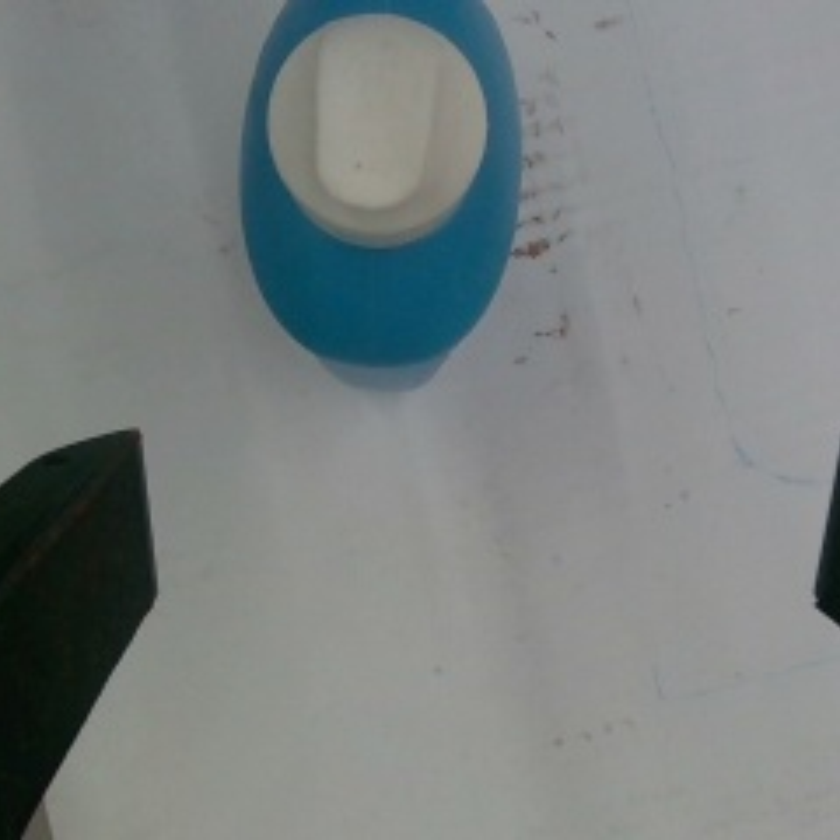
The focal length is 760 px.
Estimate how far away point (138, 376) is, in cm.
30.0
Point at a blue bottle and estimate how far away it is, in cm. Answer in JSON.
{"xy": [383, 117], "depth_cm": 10.3}
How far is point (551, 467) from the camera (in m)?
0.30
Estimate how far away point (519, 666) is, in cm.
30.5
